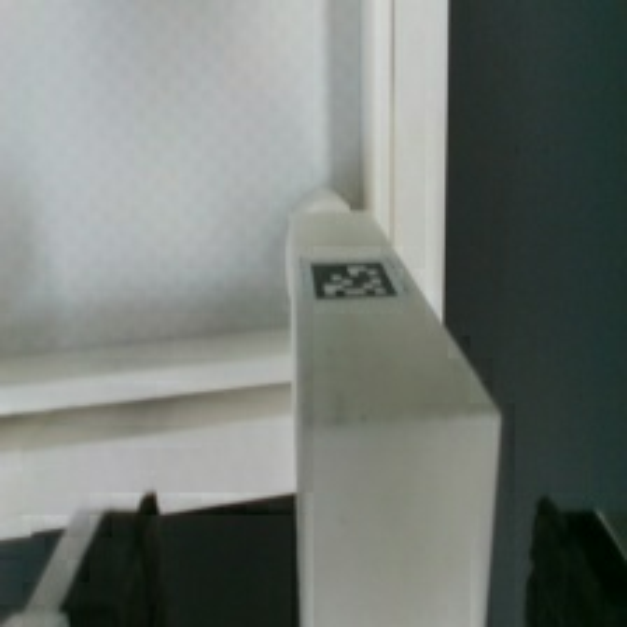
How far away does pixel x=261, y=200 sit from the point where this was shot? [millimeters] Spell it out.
one hundred ninety-eight millimetres
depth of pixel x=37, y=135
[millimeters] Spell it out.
one hundred eighty-six millimetres
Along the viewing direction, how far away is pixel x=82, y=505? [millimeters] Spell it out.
one hundred eighty-one millimetres
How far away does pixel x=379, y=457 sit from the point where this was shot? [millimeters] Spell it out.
sixty-nine millimetres
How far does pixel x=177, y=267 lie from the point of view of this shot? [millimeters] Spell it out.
one hundred ninety-eight millimetres
